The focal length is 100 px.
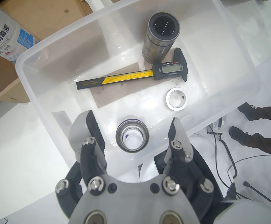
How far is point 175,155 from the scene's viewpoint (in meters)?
0.082

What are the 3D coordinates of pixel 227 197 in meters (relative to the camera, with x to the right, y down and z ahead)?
(0.636, 0.552, 0.605)

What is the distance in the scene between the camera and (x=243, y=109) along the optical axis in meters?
0.935

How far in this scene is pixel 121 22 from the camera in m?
0.141

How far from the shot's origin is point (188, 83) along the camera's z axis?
0.738 feet

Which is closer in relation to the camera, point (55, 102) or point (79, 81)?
point (55, 102)

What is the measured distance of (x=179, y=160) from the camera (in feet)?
0.255

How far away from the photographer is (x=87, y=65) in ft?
0.636

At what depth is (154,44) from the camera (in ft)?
0.522

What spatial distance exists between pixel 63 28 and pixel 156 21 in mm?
131

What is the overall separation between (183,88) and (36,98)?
25.8 centimetres

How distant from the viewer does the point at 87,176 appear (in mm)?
68

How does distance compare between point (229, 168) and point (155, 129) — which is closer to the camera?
point (155, 129)

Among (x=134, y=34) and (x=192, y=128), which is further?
(x=134, y=34)

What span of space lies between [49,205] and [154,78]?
0.383 m

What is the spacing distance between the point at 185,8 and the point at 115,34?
14.8 centimetres

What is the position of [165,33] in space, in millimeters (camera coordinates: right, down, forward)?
(54, -139, 165)
